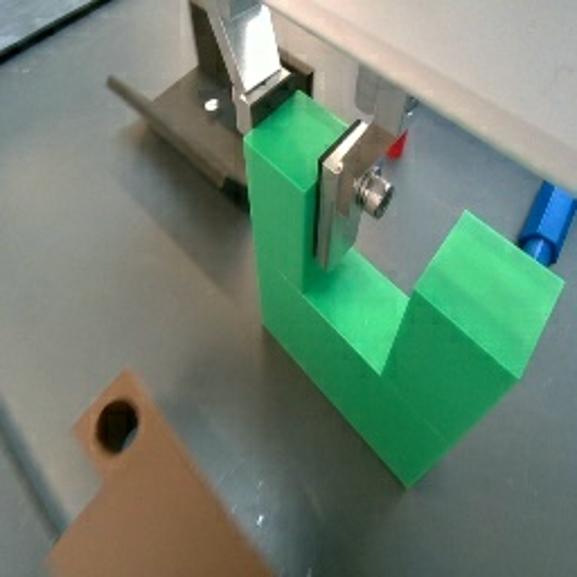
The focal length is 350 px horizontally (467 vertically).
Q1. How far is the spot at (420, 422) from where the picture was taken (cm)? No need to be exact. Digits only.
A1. 13

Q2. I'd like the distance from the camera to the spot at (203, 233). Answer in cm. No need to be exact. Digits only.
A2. 24

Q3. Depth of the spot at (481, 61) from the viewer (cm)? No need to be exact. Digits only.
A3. 6

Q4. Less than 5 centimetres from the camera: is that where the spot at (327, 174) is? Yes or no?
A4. No.

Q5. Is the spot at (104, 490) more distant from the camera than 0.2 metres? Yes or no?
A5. No.

